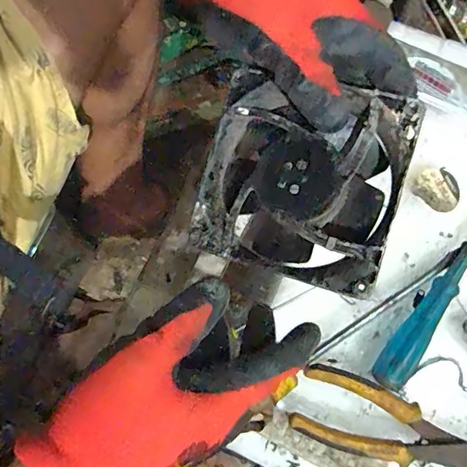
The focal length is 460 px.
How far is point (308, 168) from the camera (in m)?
0.276
